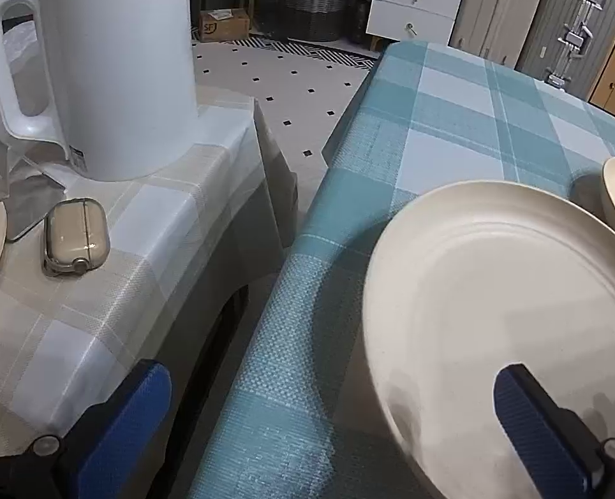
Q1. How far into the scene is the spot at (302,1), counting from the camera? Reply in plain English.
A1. Seen from the camera, the spot at (302,1) lies at a depth of 1.676m.

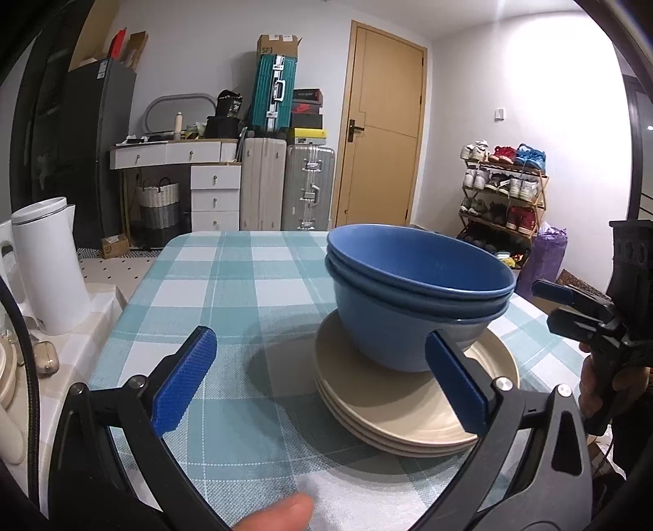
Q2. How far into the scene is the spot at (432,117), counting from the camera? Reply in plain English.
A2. Seen from the camera, the spot at (432,117) lies at a depth of 2.848m.

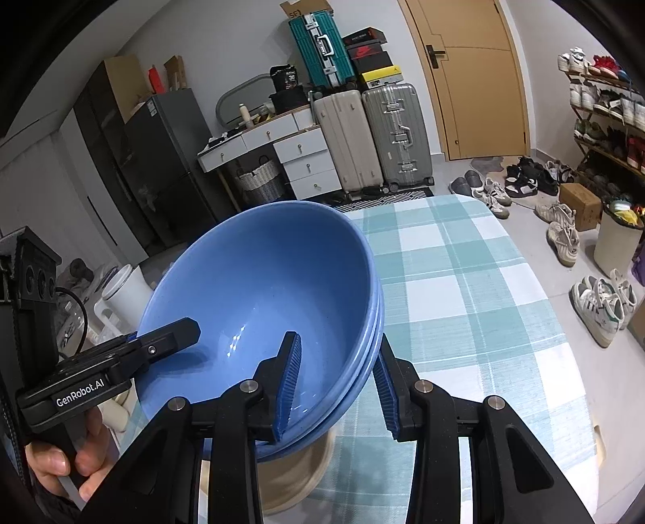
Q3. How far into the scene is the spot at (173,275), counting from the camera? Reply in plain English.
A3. Seen from the camera, the spot at (173,275) lies at a depth of 0.178m.

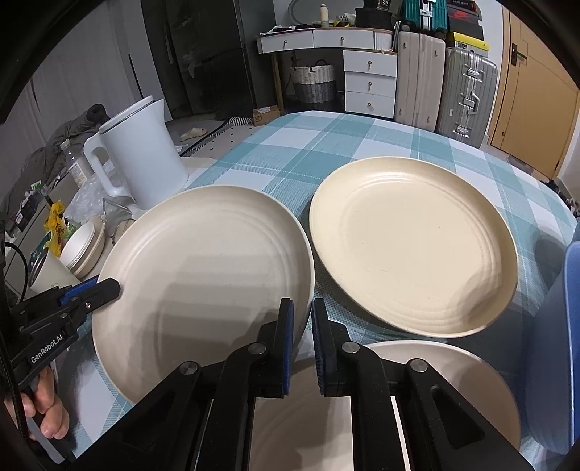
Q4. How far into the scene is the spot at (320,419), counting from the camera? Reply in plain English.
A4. Seen from the camera, the spot at (320,419) lies at a depth of 0.099m.

